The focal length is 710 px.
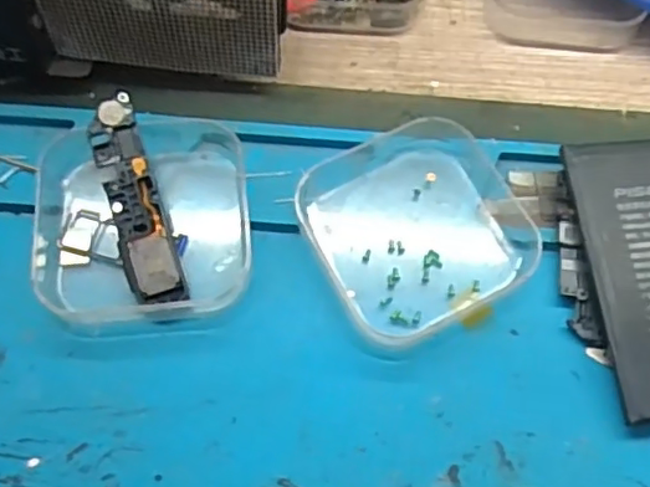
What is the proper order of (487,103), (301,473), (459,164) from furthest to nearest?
(487,103) → (459,164) → (301,473)

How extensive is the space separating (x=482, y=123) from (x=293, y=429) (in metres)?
0.132

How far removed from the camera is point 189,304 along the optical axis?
0.213 metres

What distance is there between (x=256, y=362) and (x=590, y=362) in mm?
100

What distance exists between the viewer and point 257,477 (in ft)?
0.627

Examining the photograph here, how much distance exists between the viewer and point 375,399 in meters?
0.203

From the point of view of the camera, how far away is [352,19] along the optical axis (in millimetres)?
281

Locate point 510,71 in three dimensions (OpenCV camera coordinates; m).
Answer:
(0.072, -0.067, 0.274)

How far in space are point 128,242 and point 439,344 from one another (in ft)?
0.322

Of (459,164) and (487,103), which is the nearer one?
(459,164)

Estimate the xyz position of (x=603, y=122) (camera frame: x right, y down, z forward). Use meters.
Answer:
(0.102, -0.045, 0.257)

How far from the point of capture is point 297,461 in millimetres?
193

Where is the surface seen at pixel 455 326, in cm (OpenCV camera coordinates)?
(4.0, 2.5, 21.4)

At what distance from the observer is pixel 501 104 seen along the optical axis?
0.265 metres

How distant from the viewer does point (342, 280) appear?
0.218m

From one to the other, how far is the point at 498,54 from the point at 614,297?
0.116m

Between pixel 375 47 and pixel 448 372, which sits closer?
pixel 448 372

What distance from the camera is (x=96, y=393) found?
0.665 feet

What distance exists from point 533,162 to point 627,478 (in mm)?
109

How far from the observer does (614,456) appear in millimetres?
195

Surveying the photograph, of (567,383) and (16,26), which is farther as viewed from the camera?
(16,26)

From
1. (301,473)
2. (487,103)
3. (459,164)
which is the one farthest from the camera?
(487,103)

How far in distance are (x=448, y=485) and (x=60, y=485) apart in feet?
0.343
